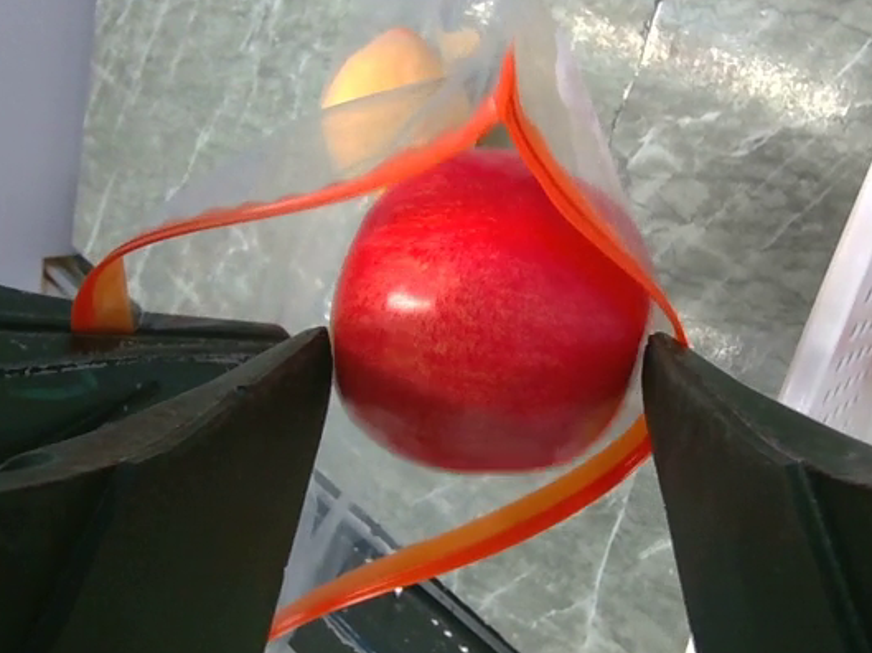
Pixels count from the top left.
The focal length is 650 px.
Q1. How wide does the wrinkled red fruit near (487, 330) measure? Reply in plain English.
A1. Width-wise, the wrinkled red fruit near (487, 330) comes in at 7.0 cm.

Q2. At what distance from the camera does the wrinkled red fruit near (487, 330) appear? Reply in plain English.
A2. The estimated depth of the wrinkled red fruit near (487, 330) from the camera is 12.6 cm.

